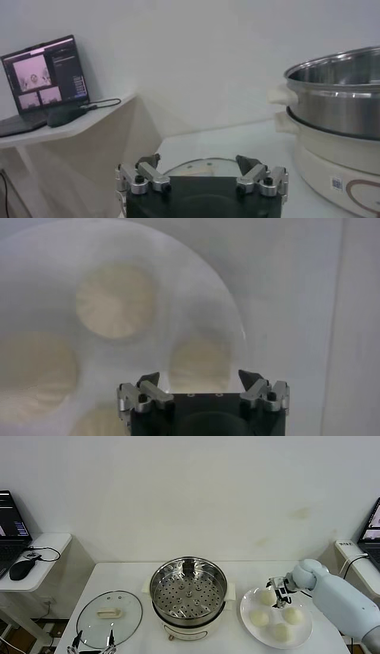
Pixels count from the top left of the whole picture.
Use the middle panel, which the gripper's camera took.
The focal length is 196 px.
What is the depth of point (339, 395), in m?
0.336
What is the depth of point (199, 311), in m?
0.244
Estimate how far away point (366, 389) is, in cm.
34.6
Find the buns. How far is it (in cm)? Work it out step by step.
Pixel: (115, 301)
Edges: (77, 301), (154, 301)
Size in the image = 154 - 77 = 77 px
Physical size ≈ 8.2 cm
Depth = focal length · physical size / size in the image = 196 · 8.2 / 77 = 20.9 cm
